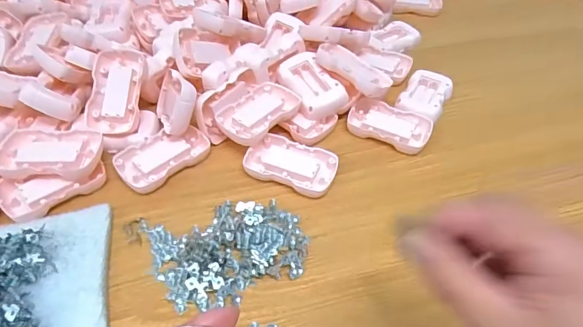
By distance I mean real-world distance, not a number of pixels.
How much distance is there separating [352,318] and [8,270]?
0.870ft

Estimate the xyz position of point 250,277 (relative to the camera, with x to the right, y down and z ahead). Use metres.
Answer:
(-0.033, 0.093, 0.342)

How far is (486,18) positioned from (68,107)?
0.595m

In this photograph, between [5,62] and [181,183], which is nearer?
[181,183]

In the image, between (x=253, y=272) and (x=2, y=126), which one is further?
(x=2, y=126)

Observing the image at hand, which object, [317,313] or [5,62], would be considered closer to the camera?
[317,313]

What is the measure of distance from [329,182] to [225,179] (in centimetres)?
10.2

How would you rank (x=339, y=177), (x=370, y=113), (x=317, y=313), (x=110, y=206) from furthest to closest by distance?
(x=370, y=113), (x=339, y=177), (x=110, y=206), (x=317, y=313)

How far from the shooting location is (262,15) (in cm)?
56.5

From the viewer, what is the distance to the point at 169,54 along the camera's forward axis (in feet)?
1.559

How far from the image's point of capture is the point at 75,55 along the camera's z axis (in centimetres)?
45.6

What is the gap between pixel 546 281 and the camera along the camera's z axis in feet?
0.571

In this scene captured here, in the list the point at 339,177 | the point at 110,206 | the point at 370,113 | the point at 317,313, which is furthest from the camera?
the point at 370,113

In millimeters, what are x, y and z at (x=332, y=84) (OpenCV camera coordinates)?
(45, -88, 467)

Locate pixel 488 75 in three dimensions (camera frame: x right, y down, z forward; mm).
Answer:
(277, -125, 595)

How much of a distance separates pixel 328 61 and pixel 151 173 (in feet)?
0.736

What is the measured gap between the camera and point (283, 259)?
0.353 meters

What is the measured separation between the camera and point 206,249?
0.351 metres

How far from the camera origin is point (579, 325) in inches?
6.70

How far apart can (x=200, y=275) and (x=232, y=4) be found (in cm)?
36.9

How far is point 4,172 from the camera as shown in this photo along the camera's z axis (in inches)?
14.92

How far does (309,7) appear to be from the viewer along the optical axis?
57.0 centimetres

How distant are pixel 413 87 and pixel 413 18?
0.206m
